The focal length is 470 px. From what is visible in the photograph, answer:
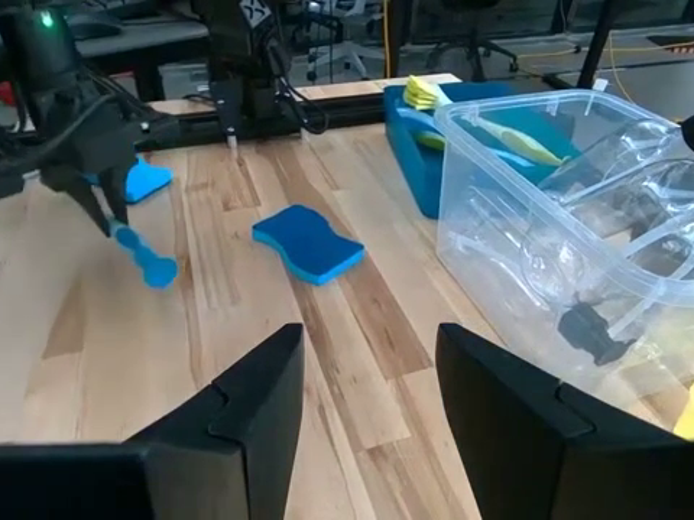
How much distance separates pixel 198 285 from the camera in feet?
1.437

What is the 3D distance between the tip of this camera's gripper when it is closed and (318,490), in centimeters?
23.6

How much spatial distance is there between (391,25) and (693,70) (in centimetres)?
252.2

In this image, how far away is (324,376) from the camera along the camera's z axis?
36.7 cm

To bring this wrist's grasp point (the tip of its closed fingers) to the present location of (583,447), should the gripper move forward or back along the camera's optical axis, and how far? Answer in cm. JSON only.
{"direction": "back", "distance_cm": 5.3}

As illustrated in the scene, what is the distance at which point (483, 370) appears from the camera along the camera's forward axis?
8.0cm

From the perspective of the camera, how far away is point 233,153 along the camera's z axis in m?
0.639

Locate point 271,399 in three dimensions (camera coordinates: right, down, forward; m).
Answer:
(-0.011, 0.021, 0.070)

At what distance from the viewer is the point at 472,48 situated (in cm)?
336.2

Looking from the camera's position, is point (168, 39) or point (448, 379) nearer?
point (448, 379)

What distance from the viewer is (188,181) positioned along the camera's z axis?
0.582m

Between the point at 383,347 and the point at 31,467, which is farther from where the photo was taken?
the point at 383,347

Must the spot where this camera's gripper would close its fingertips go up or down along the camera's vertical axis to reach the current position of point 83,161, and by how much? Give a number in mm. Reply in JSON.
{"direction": "up", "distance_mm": 98}

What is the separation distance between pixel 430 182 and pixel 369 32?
327.5 cm

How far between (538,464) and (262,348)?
0.050 m

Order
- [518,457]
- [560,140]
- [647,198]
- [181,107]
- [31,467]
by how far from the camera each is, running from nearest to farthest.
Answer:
[31,467]
[518,457]
[647,198]
[560,140]
[181,107]

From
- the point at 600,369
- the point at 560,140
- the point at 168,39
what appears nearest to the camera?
the point at 600,369

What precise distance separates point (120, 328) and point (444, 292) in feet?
0.957

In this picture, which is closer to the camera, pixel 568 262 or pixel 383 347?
pixel 568 262

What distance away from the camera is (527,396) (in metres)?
0.070

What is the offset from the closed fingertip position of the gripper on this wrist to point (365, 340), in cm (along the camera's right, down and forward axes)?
(0.8, 4.9, 28.8)

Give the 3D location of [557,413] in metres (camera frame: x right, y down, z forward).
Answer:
(0.029, 0.021, 0.065)

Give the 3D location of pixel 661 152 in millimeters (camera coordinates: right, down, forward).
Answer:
(223, -76, 335)

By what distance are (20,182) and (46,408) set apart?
7.46 inches

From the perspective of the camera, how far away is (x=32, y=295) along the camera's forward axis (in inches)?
16.47

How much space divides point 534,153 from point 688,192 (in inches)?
8.01

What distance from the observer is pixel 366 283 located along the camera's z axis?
17.68 inches
